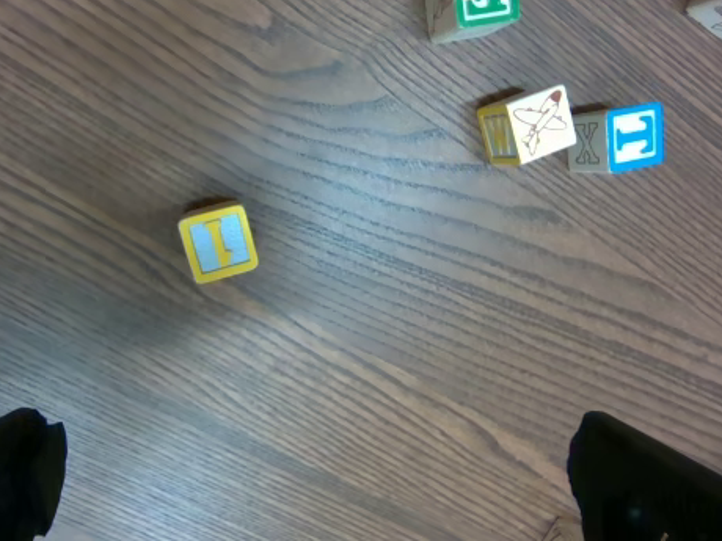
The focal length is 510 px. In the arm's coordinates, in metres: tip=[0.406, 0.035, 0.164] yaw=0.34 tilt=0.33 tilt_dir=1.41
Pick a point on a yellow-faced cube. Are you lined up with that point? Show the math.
Yellow-faced cube: pixel (214, 229)
Going straight down, the gripper lands at: (243, 271)
Error right in the image ≈ -0.014 m
Error up in the image ≈ 0.024 m
Image right, in the arm's axes = (cos(yaw), sin(yaw)) = (cos(0.34), sin(0.34)) = (0.943, 0.333)
Image up, in the arm's axes = (-sin(yaw), cos(yaw)) = (-0.333, 0.943)
Move = error right × image right + error up × image up = -0.014 × (0.943, 0.333) + 0.024 × (-0.333, 0.943) = (-0.021, 0.018) m
Goal = tip + move = (0.406, 0.035) + (-0.021, 0.018) = (0.385, 0.053) m
Distance to move = √((-0.021)² + 0.018²) = 0.028 m
Lined up (within 0.02 m)? 0.028 ≥ 0.02, so no
